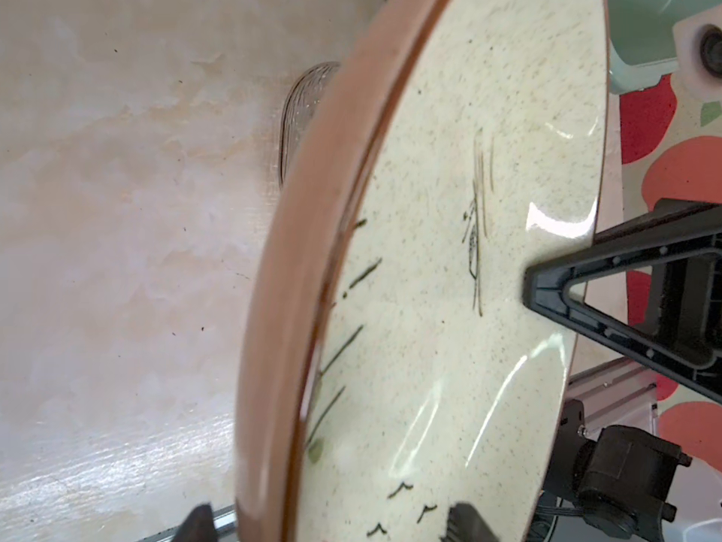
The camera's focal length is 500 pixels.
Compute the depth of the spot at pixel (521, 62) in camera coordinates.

The z-distance from the camera to the spot at pixel (521, 62) is 13.9 centimetres.

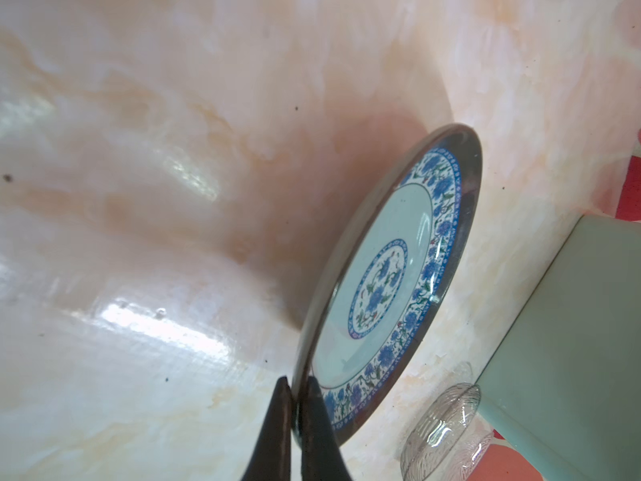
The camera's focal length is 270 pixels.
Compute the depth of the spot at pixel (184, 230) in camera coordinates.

The z-distance from the camera to the spot at pixel (184, 230) is 9.5 centimetres.

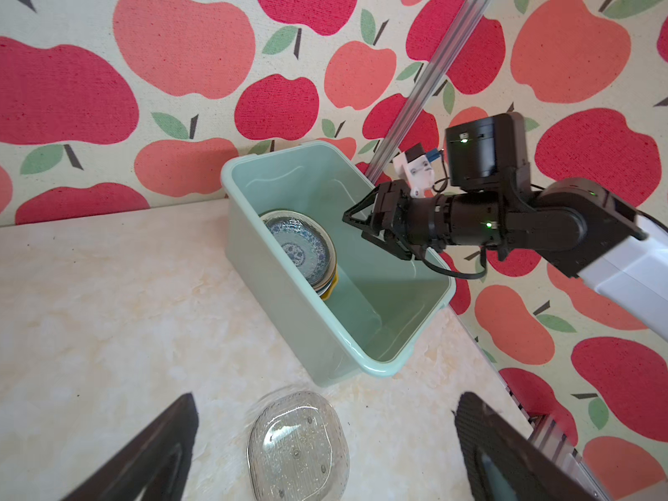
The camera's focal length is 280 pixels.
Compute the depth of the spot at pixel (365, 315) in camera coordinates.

The z-distance from the camera to the spot at pixel (365, 315) is 60.1 centimetres.

